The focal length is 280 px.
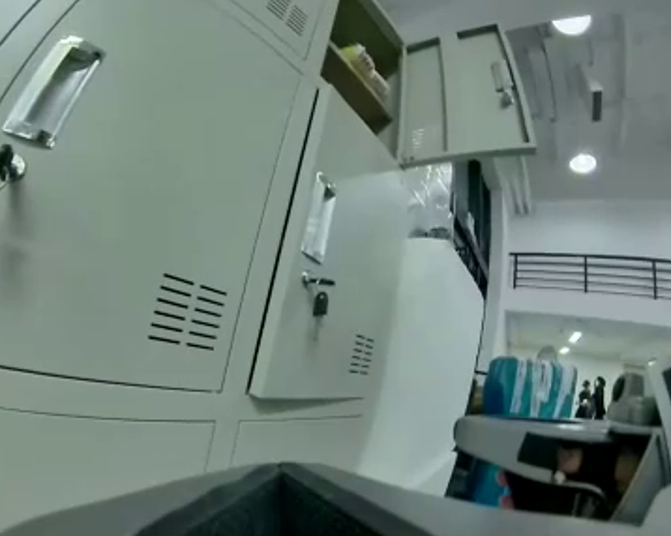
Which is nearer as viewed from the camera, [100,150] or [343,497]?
[343,497]

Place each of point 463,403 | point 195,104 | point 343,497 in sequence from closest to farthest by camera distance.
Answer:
point 343,497
point 195,104
point 463,403

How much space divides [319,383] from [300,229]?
19.8 cm

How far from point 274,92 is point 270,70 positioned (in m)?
0.03

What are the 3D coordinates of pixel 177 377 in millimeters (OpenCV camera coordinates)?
(-140, 96, 213)

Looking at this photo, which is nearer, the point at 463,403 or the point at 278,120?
the point at 278,120

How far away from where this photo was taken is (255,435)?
0.904 feet

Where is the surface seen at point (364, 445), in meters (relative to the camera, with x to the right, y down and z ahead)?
(0.066, 0.321, 0.462)

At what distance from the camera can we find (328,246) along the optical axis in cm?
37.3

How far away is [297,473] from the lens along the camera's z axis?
3.30 inches

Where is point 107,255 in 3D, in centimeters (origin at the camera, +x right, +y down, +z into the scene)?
(-17.3, -1.7, 17.7)

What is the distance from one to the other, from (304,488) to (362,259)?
37.9 cm

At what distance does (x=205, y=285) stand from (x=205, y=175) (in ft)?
0.35

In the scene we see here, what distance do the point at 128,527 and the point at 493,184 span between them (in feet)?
22.19

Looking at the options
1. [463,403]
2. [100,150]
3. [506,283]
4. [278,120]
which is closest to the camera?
[100,150]

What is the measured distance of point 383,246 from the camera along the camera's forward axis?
0.50 meters

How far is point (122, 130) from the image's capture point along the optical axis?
0.19 meters

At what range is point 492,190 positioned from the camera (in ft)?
19.29

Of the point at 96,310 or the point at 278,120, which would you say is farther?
the point at 278,120

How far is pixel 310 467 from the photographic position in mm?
89

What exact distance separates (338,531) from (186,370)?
0.21 meters

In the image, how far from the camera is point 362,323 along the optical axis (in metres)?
0.44

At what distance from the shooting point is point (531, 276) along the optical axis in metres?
5.78
